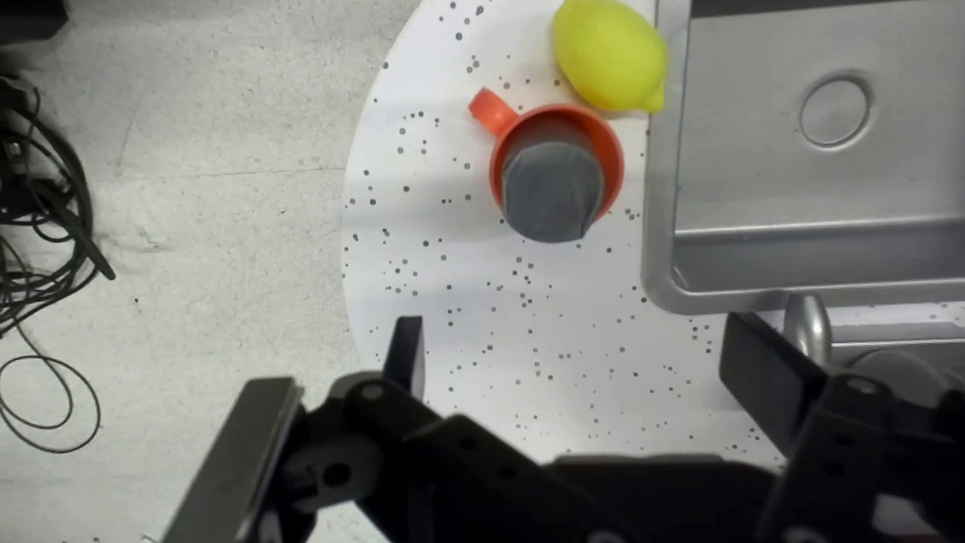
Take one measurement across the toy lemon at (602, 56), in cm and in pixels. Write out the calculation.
Real span ≈ 4.7 cm
Endpoints: (554, 56), (667, 56)
Apparent span = 667 - 554 = 113 px
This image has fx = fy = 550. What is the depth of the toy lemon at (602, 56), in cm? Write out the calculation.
Depth = focal length * real span / apparent span = 550 * 4.7 / 113 = 22.9 cm
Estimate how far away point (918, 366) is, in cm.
27.7
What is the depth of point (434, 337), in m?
0.32
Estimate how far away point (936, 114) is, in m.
0.32
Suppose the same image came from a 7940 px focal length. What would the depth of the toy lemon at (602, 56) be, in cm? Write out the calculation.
Depth = focal length * real span / apparent span = 7940 * 4.7 / 113 = 330.2 cm
